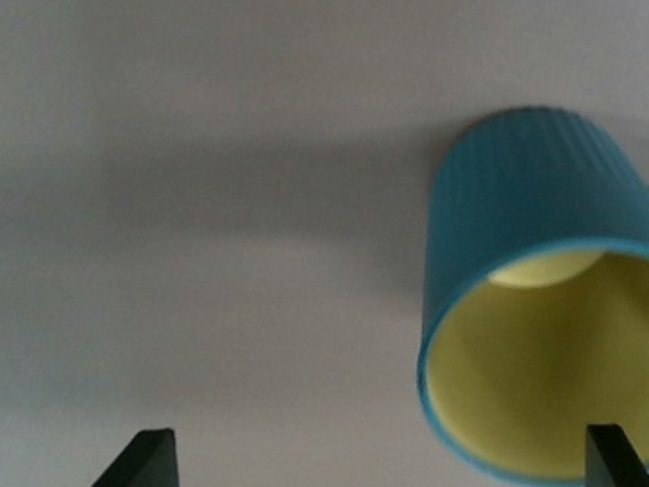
<question>How deep is the cup seen at (533, 350) relative to the fingertips, in the gripper's pointing direction?
[a] 5.0 cm
[b] 7.4 cm</question>
<answer>b</answer>
<question>Would the tool's pointing direction hit within 2 cm of the cup seen at (533, 350)?
[a] No
[b] Yes</question>
<answer>a</answer>
